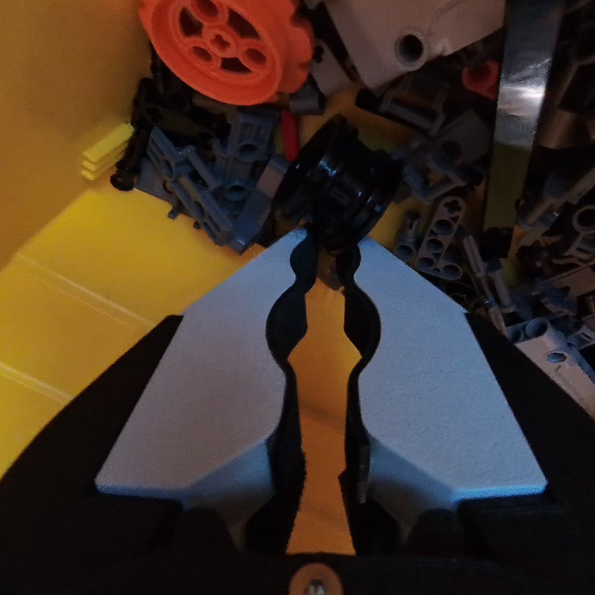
Prompt: Which sits in front relative to the camera, the surface at <231, 420> or the surface at <237, 205>?
Response: The surface at <231, 420> is the nearer one.

Prompt: depth of the surface at <360, 271>
Response: 4.2 inches.

Prompt: Which object lies further away from the lens, the surface at <60, 110> or the surface at <307, 460>?
Response: The surface at <307, 460>.

Prompt: i need the depth for the surface at <440, 337>
Response: Close to 3.5 inches.

Prompt: What's the length of the vector from the surface at <360, 271> to the surface at <2, 21>?
Response: Around 3.1 inches, point to point.

Prompt: Where along the depth axis is the surface at <2, 21>, counting from the camera?
Response: Roughly 3.0 inches from the viewpoint.

